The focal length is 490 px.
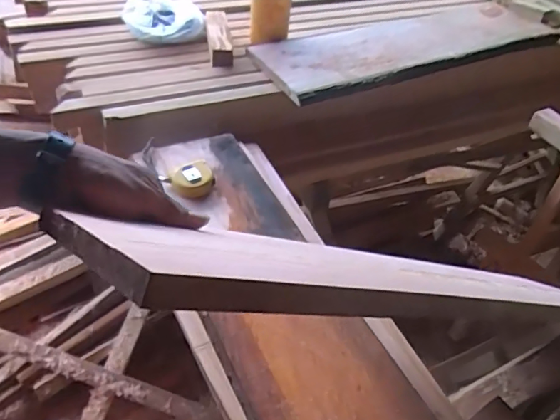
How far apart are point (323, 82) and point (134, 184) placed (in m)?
0.71

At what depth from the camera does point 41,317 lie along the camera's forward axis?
1475mm

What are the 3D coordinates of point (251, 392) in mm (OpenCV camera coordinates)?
(-35, 220, 589)

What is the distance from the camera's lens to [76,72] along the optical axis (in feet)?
3.45

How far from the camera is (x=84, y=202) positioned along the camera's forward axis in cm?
38.8

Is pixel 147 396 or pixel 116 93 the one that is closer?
pixel 116 93

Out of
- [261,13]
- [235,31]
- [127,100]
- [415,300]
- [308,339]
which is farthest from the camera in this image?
[235,31]

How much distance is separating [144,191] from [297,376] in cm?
32.8

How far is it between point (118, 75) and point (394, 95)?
616 millimetres

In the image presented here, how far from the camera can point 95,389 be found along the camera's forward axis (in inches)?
52.01

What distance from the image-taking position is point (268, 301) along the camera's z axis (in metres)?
0.29

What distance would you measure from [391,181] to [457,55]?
57.4 cm

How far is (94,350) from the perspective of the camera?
4.616ft

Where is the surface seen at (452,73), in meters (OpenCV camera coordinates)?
(0.412, -0.327, 1.174)

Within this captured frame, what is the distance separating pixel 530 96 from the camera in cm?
135.1

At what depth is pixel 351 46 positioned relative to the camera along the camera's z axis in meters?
1.15

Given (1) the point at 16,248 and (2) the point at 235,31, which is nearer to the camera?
(2) the point at 235,31

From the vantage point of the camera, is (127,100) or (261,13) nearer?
(127,100)

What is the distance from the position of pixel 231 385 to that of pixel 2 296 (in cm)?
112.5

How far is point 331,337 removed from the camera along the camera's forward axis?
641mm

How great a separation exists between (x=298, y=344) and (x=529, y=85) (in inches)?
43.28

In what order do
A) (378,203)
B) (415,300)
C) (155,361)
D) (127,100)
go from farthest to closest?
1. (378,203)
2. (155,361)
3. (127,100)
4. (415,300)

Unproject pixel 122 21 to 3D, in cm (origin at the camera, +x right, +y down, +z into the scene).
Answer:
(-37.5, -44.8, 116.4)
